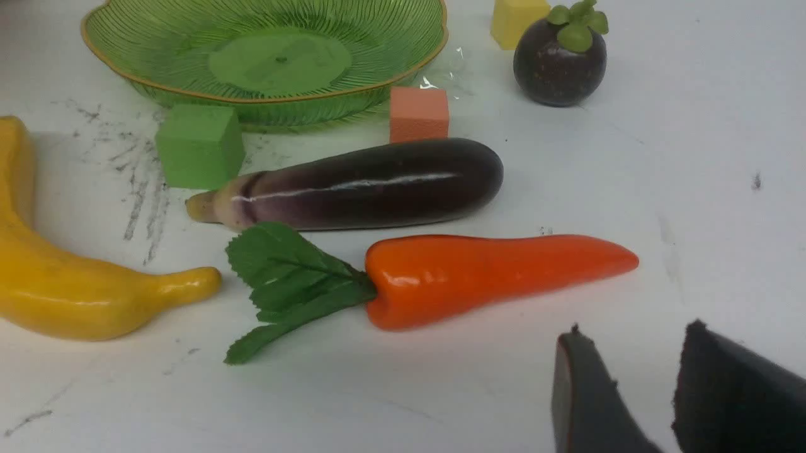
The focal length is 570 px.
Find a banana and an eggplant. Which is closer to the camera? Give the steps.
Banana: pixel (73, 297), depth ≈ 23.2 cm
Eggplant: pixel (410, 183), depth ≈ 29.2 cm
Depths: 23.2 < 29.2
Closer: banana
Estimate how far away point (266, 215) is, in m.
0.290
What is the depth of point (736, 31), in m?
0.526
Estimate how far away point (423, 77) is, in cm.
43.6
